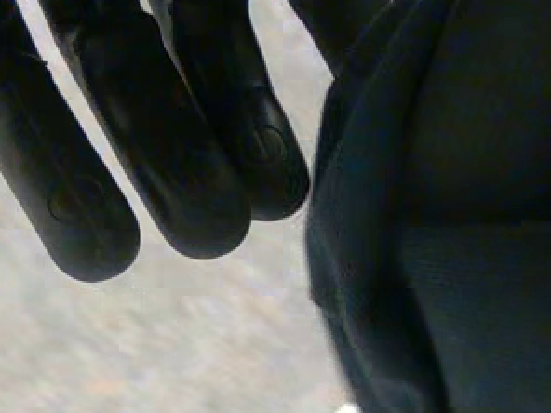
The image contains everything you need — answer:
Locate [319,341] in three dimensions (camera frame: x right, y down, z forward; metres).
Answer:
(0.046, 0.142, 0.758)

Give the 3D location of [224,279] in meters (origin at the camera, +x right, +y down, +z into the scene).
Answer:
(-0.051, 0.075, 0.734)

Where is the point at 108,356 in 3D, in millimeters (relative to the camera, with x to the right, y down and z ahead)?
(-163, 147, 708)

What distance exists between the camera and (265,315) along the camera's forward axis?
2.443 feet

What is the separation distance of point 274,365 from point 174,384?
10.5cm

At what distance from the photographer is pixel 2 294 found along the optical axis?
26.87 inches

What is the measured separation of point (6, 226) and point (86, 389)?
175mm

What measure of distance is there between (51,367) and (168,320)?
12.0 cm

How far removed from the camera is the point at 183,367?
72.5cm

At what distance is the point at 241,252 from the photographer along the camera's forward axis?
2.416 ft

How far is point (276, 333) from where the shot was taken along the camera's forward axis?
29.45 inches

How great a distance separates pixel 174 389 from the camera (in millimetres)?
724

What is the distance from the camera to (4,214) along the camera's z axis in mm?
681

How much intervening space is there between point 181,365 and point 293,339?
0.118m

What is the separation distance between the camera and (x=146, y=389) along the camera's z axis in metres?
0.717

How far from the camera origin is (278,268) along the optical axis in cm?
74.7
